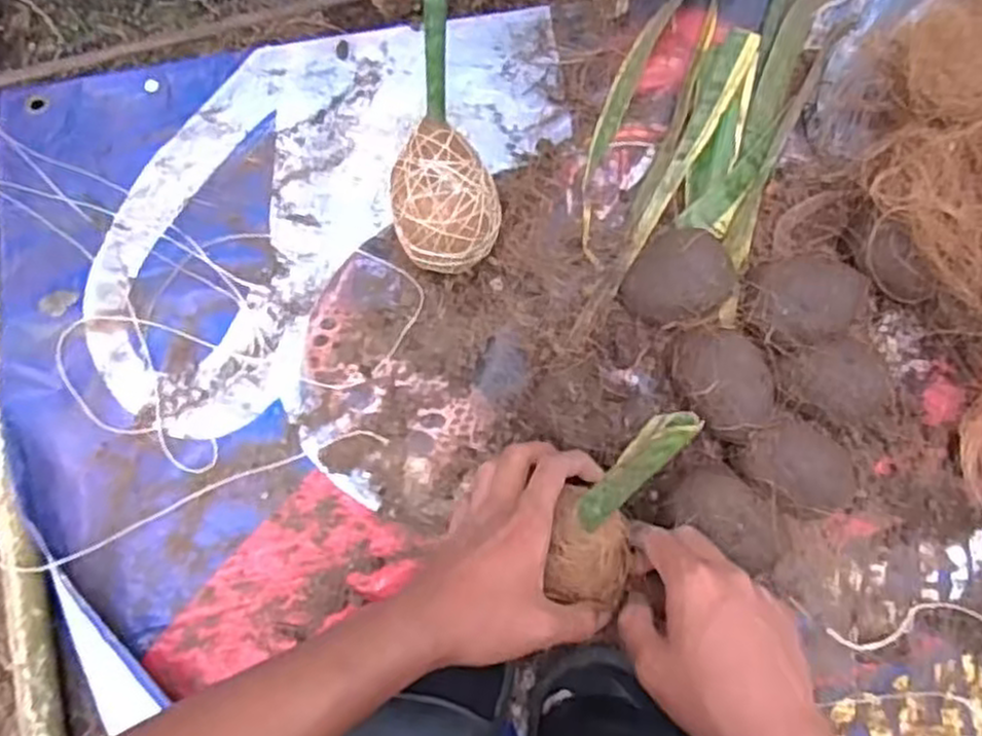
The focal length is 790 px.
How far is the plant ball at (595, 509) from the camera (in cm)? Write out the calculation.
Edges: (657, 414), (571, 604)
Physical size ≈ 10.6 cm
Size in the image = √((657 - 571)² + (604 - 414)²) = 209 px
Depth = focal length × physical size / size in the image = 790 × 10.6 / 209 = 40.1 cm
